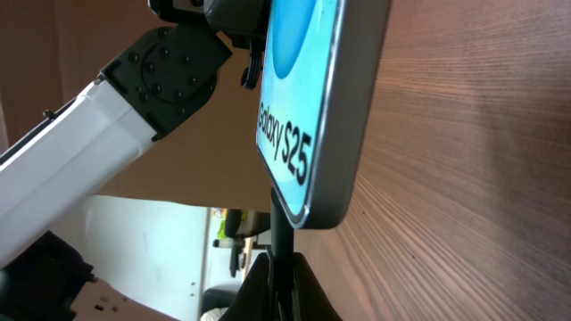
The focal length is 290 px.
Prompt: What's the distance to point x=411, y=86 from the camera position?
Response: 32.2 cm

Prompt: What's the distance to point x=508, y=141 from the camera position?
Response: 20.7 cm

Prompt: What's the distance to the phone @ x=312, y=107 from the camera position?
Response: 4.6 cm

Prompt: What's the distance to point x=191, y=57 from the camera position?
Response: 19.2 cm

Prompt: What's the distance to point x=426, y=192 from the camera position?
Response: 28.2 cm

